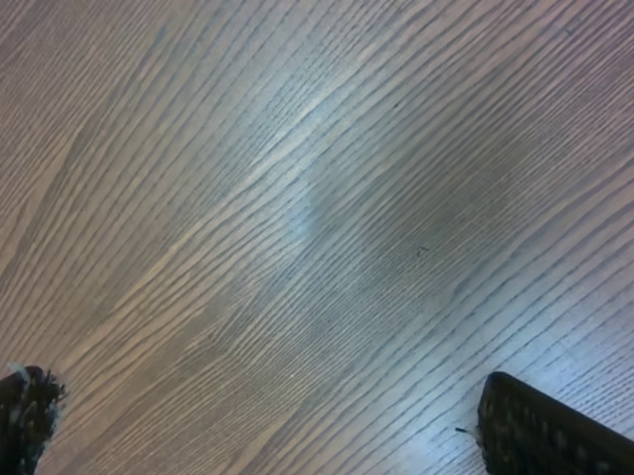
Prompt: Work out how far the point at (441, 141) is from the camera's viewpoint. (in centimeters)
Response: 30.2 centimeters

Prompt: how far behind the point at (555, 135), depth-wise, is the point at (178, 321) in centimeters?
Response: 5.5 centimeters

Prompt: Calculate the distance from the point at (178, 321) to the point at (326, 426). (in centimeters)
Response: 14.9 centimeters

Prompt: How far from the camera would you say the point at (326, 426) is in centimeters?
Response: 35.1 centimeters

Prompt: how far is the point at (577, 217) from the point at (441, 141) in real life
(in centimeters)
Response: 10.2 centimeters

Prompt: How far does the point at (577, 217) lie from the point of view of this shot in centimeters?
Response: 30.1 centimeters

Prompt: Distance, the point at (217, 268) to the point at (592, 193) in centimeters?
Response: 26.8 centimeters

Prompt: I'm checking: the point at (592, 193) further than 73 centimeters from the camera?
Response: no

